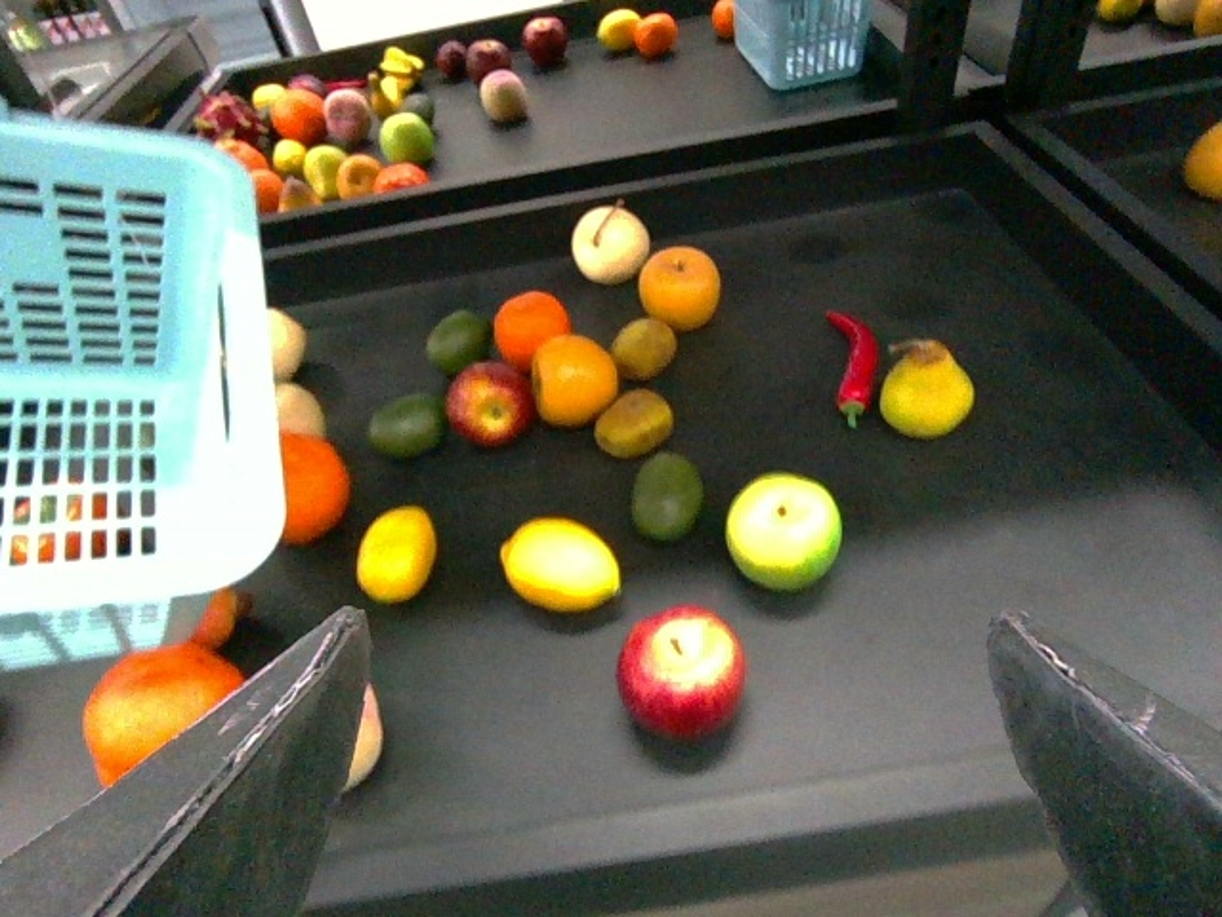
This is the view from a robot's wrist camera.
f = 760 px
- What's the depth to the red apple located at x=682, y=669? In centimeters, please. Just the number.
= 47
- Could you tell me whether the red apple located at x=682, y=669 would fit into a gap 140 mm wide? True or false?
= true
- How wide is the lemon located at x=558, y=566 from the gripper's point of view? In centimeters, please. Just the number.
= 8
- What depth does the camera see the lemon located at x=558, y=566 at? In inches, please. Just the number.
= 22
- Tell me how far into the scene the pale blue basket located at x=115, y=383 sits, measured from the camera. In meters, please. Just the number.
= 0.56
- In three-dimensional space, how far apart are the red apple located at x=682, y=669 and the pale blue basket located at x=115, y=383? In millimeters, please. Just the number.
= 464
